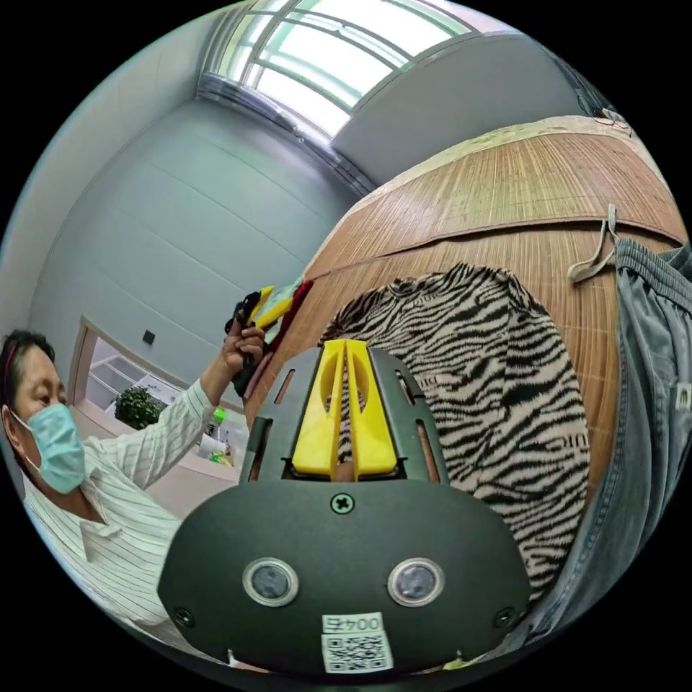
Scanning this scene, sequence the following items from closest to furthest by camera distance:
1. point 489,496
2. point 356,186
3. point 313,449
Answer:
point 313,449, point 489,496, point 356,186

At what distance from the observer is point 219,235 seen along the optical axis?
4.200ft

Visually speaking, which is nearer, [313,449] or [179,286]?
[313,449]

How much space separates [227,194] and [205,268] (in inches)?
26.49

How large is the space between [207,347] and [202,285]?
0.508 metres

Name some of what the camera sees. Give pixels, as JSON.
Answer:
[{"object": "black-and-white striped shirt", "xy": [476, 388]}, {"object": "bamboo mat", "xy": [504, 187]}, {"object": "pale strap", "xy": [592, 269]}, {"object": "striped sleeve", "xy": [151, 454]}]

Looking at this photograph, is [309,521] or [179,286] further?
[179,286]

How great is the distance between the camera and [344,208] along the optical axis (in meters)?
1.770

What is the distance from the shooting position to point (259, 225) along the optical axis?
4.686 ft

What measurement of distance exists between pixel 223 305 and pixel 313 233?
3.359ft

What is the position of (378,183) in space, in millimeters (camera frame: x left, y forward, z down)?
(-306, 1638, -1734)

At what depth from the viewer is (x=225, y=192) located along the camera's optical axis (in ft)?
3.919

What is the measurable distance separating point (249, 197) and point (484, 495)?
2.117 m

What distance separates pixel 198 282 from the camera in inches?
50.66

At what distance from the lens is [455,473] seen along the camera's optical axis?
17.4cm

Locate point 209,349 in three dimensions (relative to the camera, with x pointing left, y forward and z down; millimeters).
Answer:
(1147, 1442, -33)

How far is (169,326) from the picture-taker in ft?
4.029

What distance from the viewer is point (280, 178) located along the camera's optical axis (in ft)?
4.558
